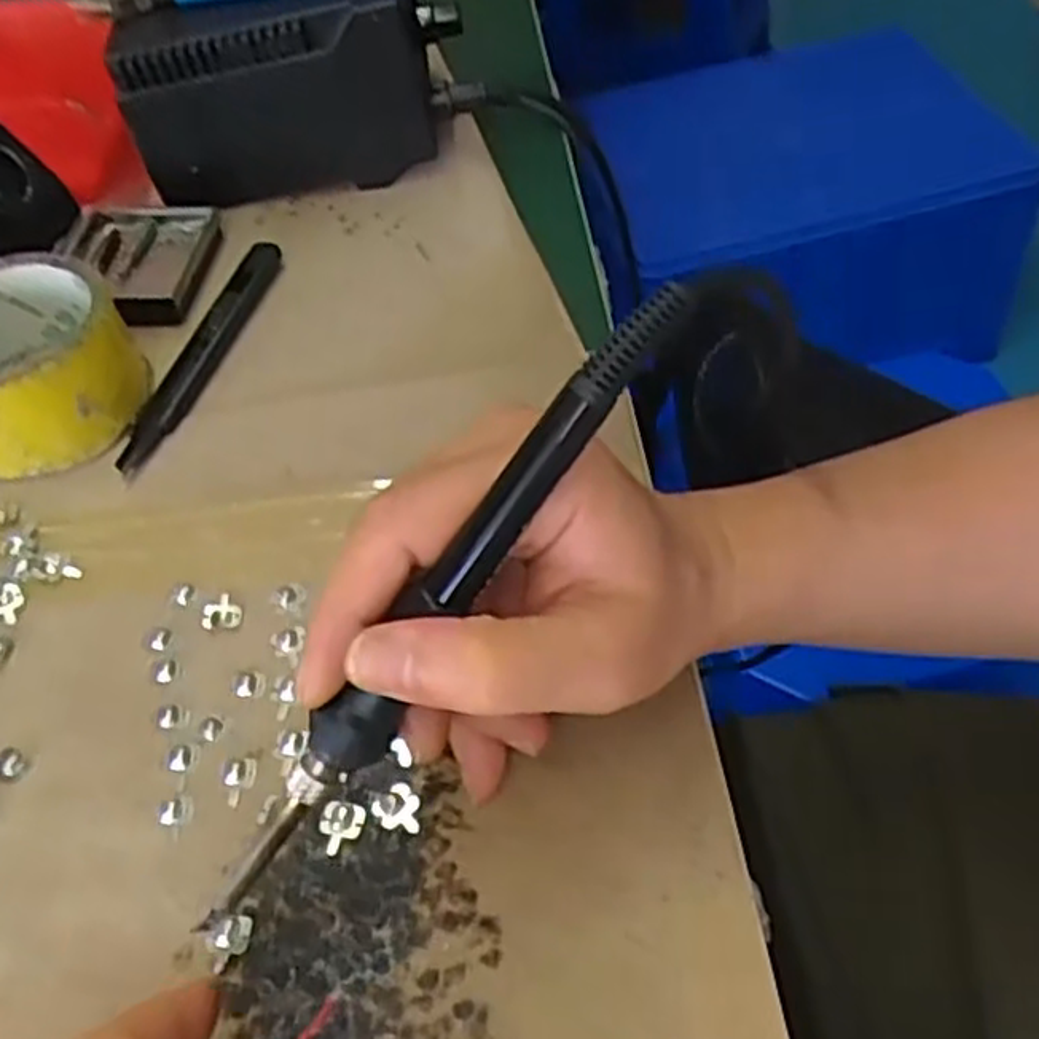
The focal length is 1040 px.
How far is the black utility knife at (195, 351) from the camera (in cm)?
44.4
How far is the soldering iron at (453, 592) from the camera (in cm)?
25.5
